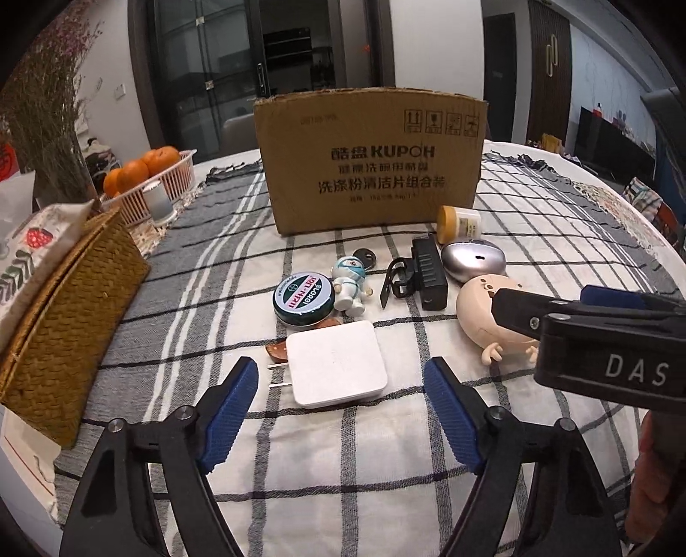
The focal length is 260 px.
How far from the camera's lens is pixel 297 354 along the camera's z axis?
0.485 feet

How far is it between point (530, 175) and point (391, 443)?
60.0 centimetres

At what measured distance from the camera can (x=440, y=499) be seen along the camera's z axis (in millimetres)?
103

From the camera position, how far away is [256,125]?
0.649 feet

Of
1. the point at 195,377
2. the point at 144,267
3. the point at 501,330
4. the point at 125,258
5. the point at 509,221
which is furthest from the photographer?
the point at 509,221

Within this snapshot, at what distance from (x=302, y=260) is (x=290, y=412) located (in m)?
0.15

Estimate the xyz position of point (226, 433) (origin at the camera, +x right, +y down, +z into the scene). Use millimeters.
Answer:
(-39, 48, 74)

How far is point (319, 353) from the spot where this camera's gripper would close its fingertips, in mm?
21

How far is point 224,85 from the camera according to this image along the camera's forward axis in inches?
43.85

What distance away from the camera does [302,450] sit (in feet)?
0.43

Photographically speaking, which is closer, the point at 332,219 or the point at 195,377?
the point at 195,377

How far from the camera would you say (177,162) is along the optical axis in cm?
40.1

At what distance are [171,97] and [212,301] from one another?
179.1 centimetres

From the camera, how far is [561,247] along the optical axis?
0.25 metres

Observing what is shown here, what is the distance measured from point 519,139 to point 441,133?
119.97 inches

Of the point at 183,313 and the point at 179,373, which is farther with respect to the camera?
the point at 183,313

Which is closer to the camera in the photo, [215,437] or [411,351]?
[215,437]

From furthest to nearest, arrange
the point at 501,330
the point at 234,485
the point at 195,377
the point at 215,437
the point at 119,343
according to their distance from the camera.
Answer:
the point at 119,343 > the point at 195,377 > the point at 501,330 > the point at 234,485 > the point at 215,437

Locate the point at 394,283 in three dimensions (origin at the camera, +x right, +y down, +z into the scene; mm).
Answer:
(43, -6, 207)

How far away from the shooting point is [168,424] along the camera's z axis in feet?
0.20

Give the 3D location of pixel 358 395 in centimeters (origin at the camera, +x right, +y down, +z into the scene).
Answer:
(1.0, 5.7, 13.6)

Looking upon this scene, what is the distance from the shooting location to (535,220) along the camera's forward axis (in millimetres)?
292

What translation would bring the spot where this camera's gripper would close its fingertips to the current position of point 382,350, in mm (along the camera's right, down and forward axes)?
(30, 6, 48)

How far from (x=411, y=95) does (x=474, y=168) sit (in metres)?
0.11

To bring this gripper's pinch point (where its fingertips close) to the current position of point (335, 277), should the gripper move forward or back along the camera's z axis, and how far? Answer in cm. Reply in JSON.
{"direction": "forward", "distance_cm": 8.0}

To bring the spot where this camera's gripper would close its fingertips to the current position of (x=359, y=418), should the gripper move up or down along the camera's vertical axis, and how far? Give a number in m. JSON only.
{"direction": "down", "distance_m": 0.041}

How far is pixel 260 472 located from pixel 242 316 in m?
0.13
